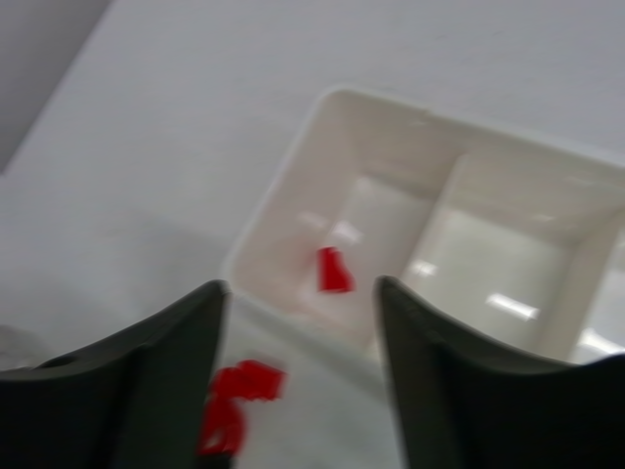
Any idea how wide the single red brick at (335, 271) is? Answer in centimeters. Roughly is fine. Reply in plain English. My estimate is 2 cm.
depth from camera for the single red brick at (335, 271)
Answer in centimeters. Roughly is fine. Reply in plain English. Somewhere near 28 cm.
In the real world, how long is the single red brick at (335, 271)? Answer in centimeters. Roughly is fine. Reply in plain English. About 3 cm, I think.
